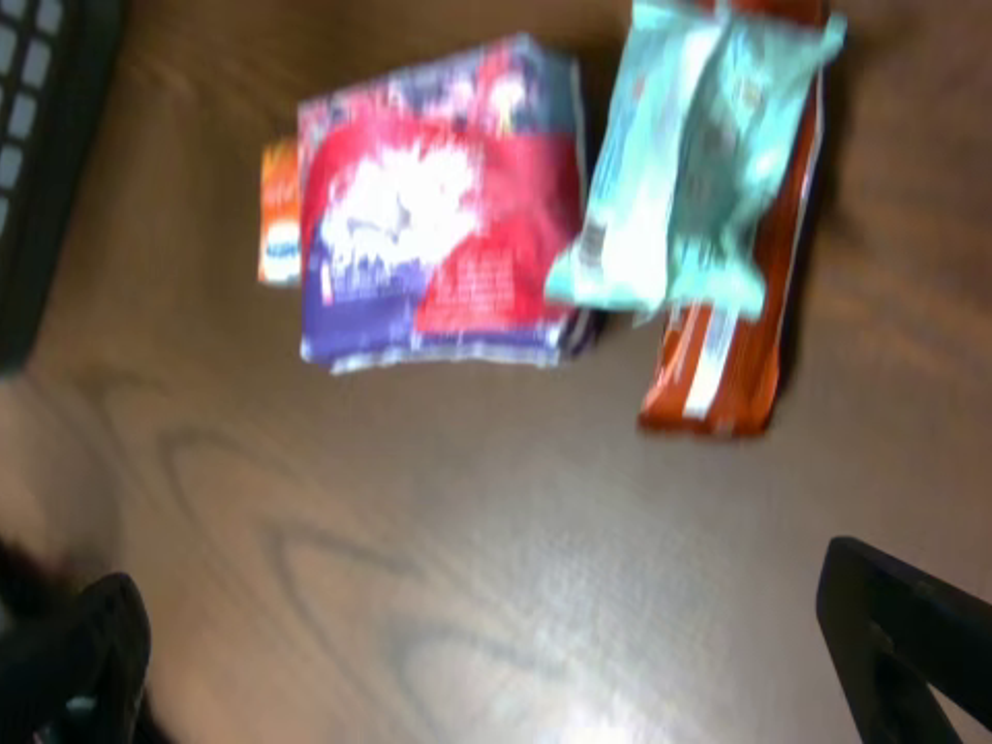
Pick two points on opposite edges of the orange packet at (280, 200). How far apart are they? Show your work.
True size ≈ 7.5 cm
Edges: (280, 141), (280, 284)
Apparent size = 284 − 141 = 143 px
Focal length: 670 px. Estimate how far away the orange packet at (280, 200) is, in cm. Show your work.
Distance = focal length × true size ÷ apparent size = 670 × 7.5 ÷ 143 = 35.1 cm
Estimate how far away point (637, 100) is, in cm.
23.1
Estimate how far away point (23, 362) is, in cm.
53.2
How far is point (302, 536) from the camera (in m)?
0.38
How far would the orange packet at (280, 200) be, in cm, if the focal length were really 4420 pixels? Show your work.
Distance = focal length × true size ÷ apparent size = 4420 × 7.5 ÷ 143 = 231.8 cm
